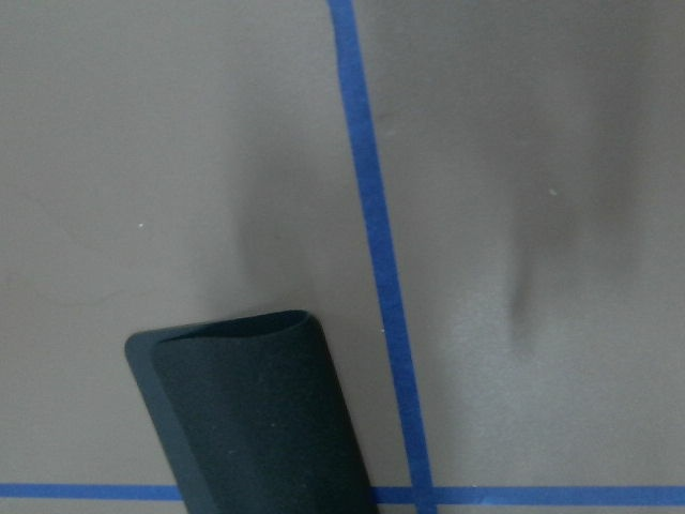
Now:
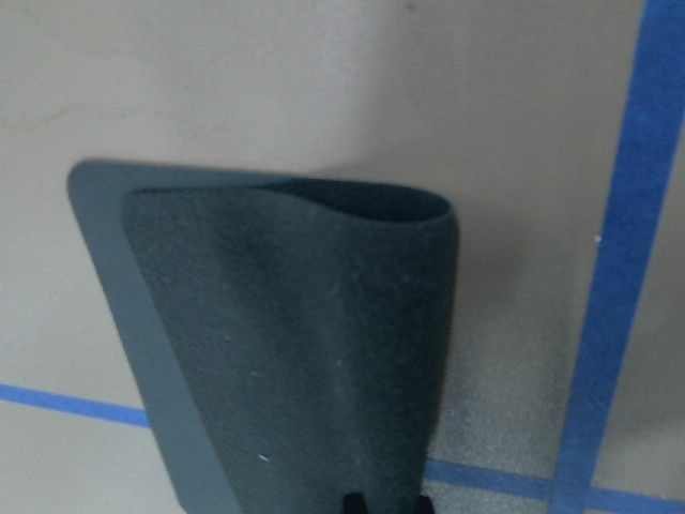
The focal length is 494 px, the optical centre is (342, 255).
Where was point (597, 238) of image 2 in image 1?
[382, 330]
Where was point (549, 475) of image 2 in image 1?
[409, 483]
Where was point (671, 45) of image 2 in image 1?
[381, 244]
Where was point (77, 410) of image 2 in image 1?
[105, 497]
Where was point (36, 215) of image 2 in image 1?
[91, 356]
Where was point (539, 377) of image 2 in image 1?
[382, 414]
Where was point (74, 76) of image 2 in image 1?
[120, 278]
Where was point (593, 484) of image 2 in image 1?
[434, 485]
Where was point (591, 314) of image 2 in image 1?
[394, 371]
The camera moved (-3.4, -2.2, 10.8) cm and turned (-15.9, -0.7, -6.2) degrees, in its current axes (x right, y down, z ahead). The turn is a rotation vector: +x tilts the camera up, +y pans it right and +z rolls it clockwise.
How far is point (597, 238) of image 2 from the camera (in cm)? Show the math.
Match in image 1: (382, 330)
Lens distortion: small
Corrected for the turn = (382, 330) rotated by (15.9, 0.7, 6.2) degrees = (387, 196)
Parallax in x = 387 - 597 = -210 px
Pixels from centre = 387 - 342 = 45 px
Depth = (focal length · move right - pixels from centre · move ahead) / parallax = (494 · (-3.4) - 45 · 10.8) / (-210) = (-1679.6 - 486) / (-210) = -2165.6 / (-210) = 10.3 cm
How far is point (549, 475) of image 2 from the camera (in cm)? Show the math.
Match in image 1: (409, 483)
Lens distortion: small
Corrected for the turn = (409, 483) rotated by (15.9, 0.7, 6.2) degrees = (393, 338)
Parallax in x = 393 - 549 = -156 px
Pixels from centre = 393 - 342 = 51 px
Depth = (focal length · move right - pixels from centre · move ahead) / parallax = (494 · (-3.4) - 51 · 10.8) / (-156) = (-1679.6 - 550.8) / (-156) = -2230.4 / (-156) = 14.3 cm
